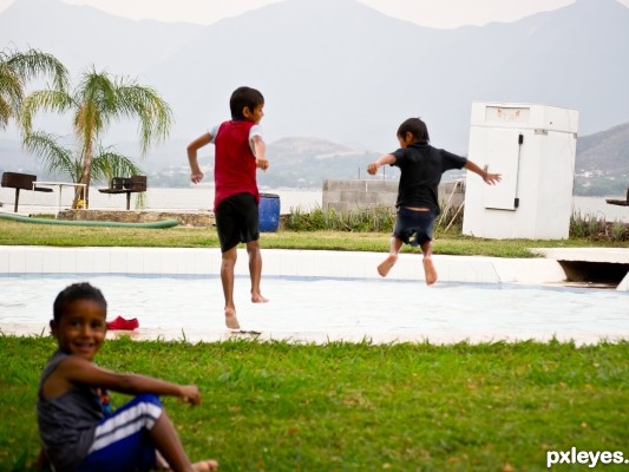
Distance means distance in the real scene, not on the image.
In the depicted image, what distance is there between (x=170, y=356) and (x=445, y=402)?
6.80 ft

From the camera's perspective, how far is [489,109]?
736 inches

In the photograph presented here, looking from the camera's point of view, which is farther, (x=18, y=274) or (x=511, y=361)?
(x=18, y=274)

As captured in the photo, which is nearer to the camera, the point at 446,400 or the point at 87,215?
the point at 446,400

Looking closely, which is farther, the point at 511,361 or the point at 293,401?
the point at 511,361

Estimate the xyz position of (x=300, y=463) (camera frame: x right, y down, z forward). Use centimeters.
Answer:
(-6, 99, 462)

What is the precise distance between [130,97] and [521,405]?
20.5m

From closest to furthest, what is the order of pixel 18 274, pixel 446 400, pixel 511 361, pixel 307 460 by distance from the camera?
1. pixel 307 460
2. pixel 446 400
3. pixel 511 361
4. pixel 18 274

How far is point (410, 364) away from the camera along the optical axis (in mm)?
6584

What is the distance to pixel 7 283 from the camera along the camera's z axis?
12.5m

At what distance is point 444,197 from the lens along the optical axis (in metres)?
20.0

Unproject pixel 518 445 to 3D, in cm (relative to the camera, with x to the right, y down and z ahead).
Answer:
(93, 96, 482)

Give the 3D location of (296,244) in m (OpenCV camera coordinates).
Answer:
(-0.24, 0.12, 14.56)

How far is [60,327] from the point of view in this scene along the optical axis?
4.48 metres

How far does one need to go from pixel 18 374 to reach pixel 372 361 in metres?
2.16

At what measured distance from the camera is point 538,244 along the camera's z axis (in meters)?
16.5

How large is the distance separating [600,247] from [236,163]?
10.2m

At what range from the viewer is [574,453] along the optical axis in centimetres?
470

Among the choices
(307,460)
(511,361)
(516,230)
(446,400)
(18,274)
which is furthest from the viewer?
(516,230)

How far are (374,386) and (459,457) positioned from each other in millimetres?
1340

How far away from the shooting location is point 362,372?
20.7 feet

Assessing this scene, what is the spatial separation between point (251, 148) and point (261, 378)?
2215 millimetres

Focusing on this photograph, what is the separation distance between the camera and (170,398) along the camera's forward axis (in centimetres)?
588
